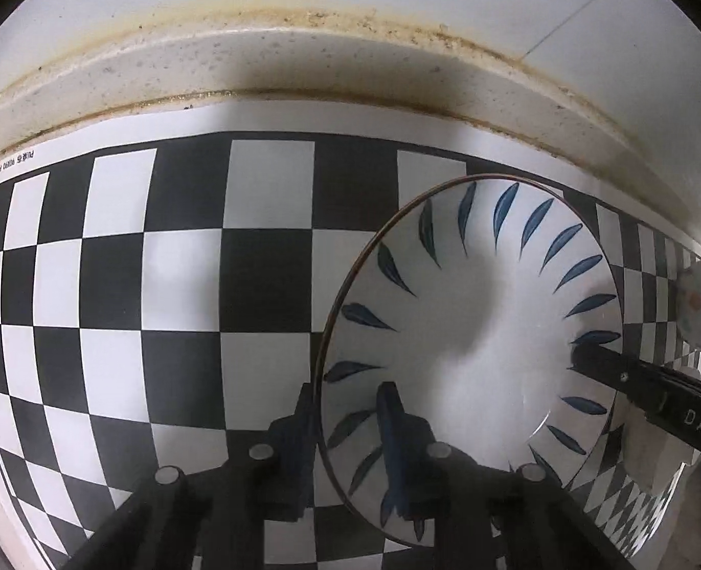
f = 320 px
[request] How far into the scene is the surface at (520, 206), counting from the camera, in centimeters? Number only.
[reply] 13.0
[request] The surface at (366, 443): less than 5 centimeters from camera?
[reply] no
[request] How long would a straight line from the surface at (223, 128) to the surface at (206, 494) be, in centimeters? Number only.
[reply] 14.4
